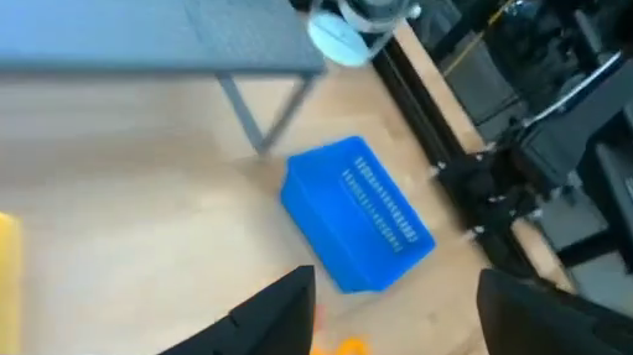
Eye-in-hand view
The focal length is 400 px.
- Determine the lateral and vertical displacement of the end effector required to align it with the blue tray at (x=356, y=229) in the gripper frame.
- Aligning the claw with the blue tray at (x=356, y=229) in the gripper frame takes 0.012 m left and 0.137 m down.
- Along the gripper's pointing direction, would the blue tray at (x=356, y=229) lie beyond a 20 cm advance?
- yes
